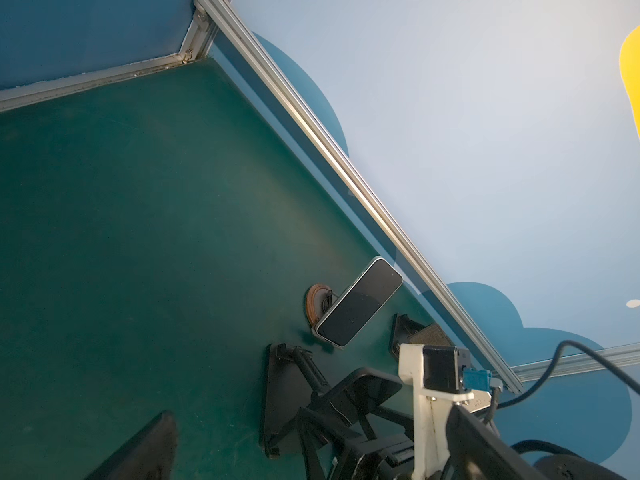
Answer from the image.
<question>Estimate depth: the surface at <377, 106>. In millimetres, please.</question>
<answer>520 mm</answer>
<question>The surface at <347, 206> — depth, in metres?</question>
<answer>0.631 m</answer>
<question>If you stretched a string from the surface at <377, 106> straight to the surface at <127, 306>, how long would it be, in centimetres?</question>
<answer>49.4 cm</answer>
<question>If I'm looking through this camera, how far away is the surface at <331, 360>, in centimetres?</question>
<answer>40.6 cm</answer>
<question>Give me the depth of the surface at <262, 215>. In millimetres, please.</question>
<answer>434 mm</answer>
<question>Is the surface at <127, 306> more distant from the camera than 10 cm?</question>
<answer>yes</answer>
